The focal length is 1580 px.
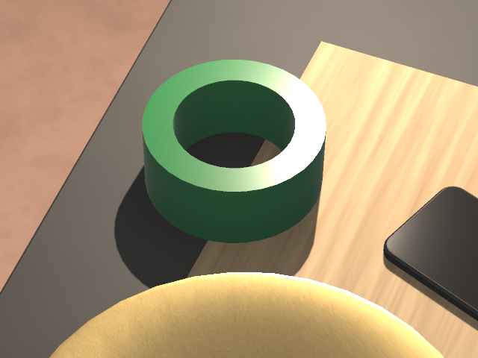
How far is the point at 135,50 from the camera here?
209.3 centimetres

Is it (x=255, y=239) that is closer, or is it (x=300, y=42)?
(x=255, y=239)

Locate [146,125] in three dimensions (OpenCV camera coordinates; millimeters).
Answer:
(-57, -33, 975)

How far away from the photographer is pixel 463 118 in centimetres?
104.9

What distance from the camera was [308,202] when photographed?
38.74 inches

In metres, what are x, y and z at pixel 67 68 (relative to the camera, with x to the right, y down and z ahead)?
(-0.225, -0.144, 2.068)

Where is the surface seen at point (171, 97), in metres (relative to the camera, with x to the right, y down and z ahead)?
(-0.042, -0.051, 0.992)

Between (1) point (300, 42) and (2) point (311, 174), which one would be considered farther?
(1) point (300, 42)

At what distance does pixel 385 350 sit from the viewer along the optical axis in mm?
906

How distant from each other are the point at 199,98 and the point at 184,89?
1.4 centimetres

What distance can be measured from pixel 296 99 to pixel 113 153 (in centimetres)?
12.7

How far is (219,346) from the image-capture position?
2.999ft

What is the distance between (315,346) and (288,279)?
47mm

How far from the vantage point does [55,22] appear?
2.129m

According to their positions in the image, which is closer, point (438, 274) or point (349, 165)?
point (438, 274)

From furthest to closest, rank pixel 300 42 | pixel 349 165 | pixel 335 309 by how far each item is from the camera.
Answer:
pixel 300 42
pixel 349 165
pixel 335 309

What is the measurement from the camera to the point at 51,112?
2015 millimetres

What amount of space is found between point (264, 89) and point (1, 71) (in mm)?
1114

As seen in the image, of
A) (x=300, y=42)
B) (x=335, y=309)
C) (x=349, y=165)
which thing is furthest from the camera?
(x=300, y=42)

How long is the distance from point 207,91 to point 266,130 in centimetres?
5.1

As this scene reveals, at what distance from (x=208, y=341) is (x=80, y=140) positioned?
1.092 metres

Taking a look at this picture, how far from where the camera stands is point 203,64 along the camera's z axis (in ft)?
3.321

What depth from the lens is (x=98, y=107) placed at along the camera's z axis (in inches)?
79.56
